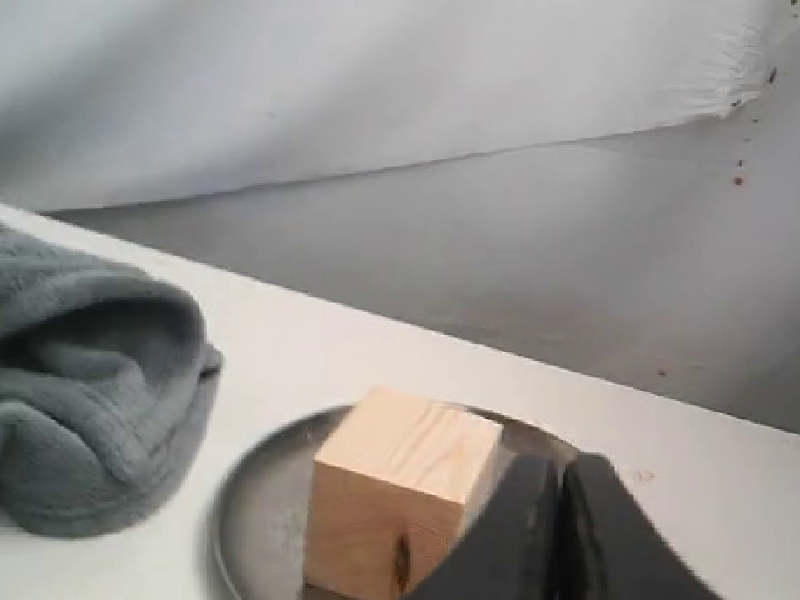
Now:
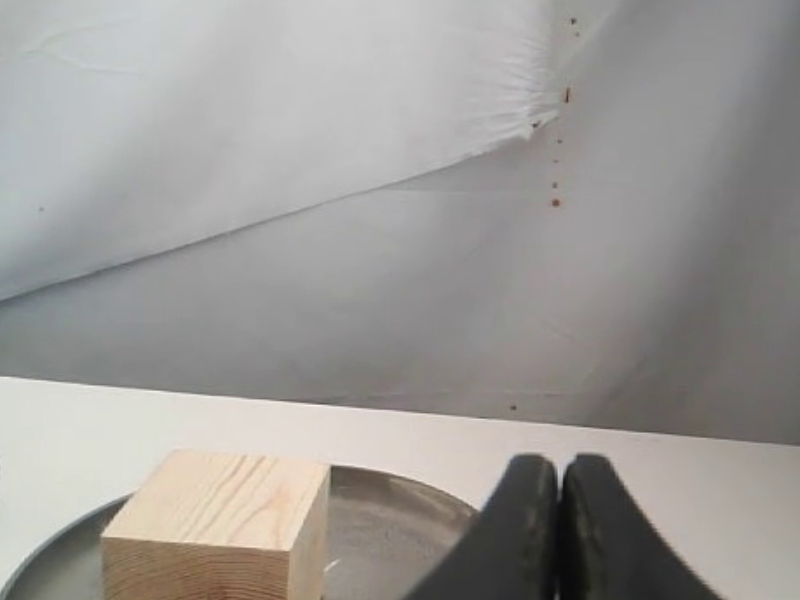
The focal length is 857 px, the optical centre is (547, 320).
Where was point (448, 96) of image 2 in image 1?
[653, 63]
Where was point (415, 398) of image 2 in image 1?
[568, 346]
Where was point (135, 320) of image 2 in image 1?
[333, 231]
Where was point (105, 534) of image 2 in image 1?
[318, 457]
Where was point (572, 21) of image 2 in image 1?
[792, 2]
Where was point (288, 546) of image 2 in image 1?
[461, 499]
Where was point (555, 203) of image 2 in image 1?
[737, 181]
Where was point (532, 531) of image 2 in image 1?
on the gripper
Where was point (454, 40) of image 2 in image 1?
[669, 8]
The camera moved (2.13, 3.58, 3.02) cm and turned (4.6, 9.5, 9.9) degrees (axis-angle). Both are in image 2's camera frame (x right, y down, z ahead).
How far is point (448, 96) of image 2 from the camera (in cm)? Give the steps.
Match in image 1: (653, 63)
Lens distortion: small
Without the rotation = (653, 63) rotated by (-4.6, -9.5, -9.9) degrees = (471, 135)
Parallax in y = 135 − 96 = 39 px
Pixels from centre = 135 − 320 = -185 px
Depth = (focal length × move down − pixels from centre × move ahead) / parallax = (857 × 3.58 − (-185) × 3.02) / 39 = (3068.06 − (-558.7)) / 39 = 3626.76 / 39 = 93.0 cm
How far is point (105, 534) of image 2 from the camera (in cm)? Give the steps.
Match in image 1: (318, 457)
Lens distortion: small
Without the rotation = (318, 457) rotated by (-4.6, -9.5, -9.9) degrees = (188, 592)
Parallax in x = 188 − 105 = 83 px
Pixels from centre = 188 − 547 = -359 px
Depth = (focal length × move right − pixels from centre × move ahead) / parallax = (857 × 2.13 − (-359) × 3.02) / 83 = (1825.41 − (-1084.18)) / 83 = 2909.59 / 83 = 35.1 cm
